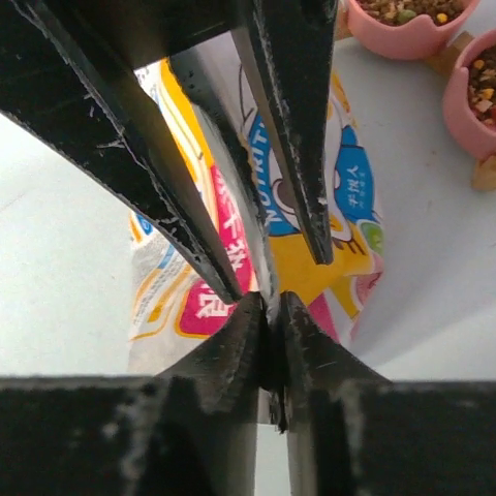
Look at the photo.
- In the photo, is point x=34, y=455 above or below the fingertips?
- below
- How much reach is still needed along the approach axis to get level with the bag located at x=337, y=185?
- approximately 120 millimeters
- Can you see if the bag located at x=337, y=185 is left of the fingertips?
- no
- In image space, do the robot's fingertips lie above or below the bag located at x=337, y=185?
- below
